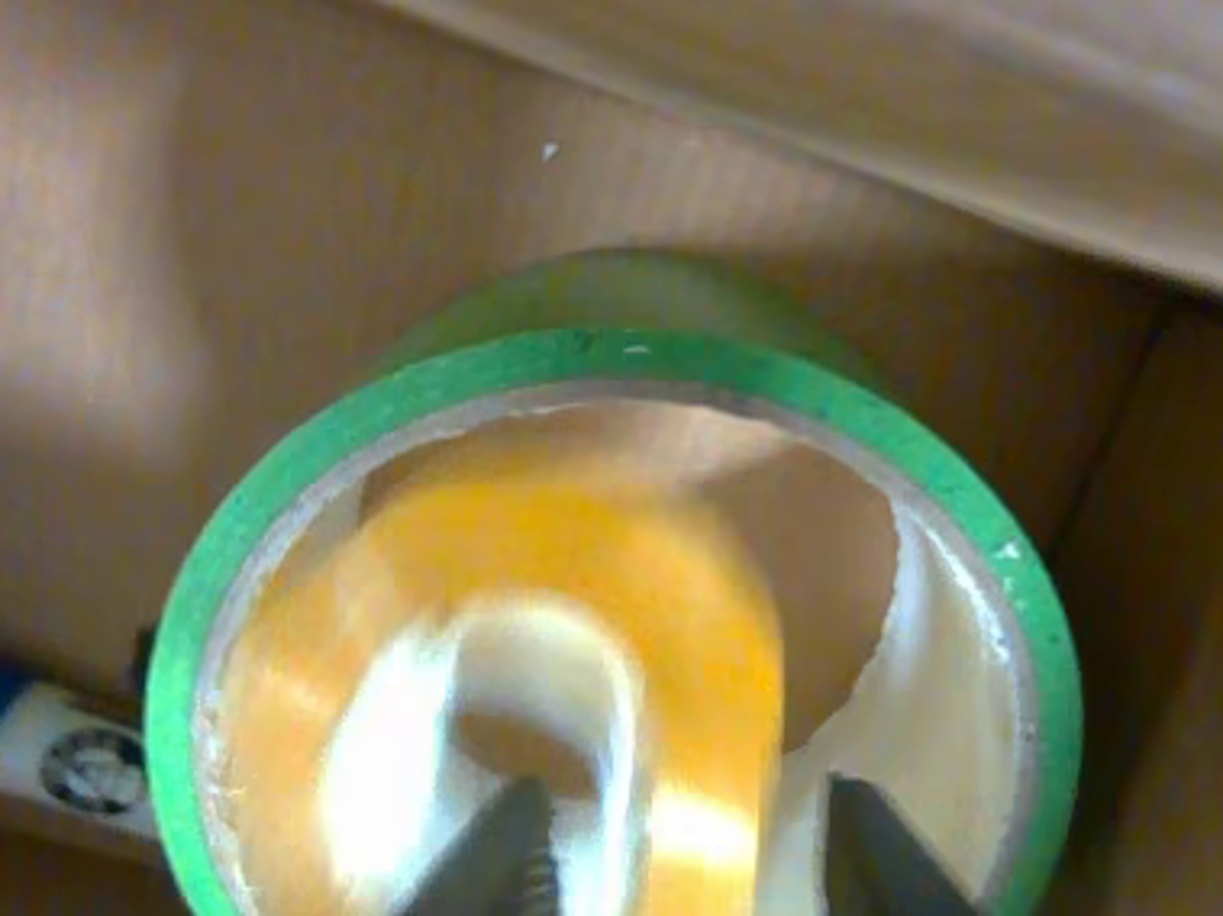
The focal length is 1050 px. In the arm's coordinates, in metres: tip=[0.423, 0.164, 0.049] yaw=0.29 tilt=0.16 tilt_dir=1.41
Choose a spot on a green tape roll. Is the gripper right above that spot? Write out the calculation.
Green tape roll: pixel (514, 330)
Spot straight below the gripper: (678, 682)
Error right in the image: about -0.014 m
Error up in the image: about 0.044 m
Image right, in the arm's axes = (cos(yaw), sin(yaw)) = (cos(0.29), sin(0.29)) = (0.958, 0.286)
Image up, in the arm's axes = (-sin(yaw), cos(yaw)) = (-0.286, 0.958)
Move = error right * image right + error up * image up = -0.014 * (0.958, 0.286) + 0.044 * (-0.286, 0.958) = (-0.026, 0.038) m
Goal = tip + move = (0.423, 0.164) + (-0.026, 0.038) = (0.397, 0.202) m
Distance to move = sqrt((-0.026)^2 + 0.038^2) = 0.046 m
Lined up (within 0.02 m)? 0.046 >= 0.02, so no
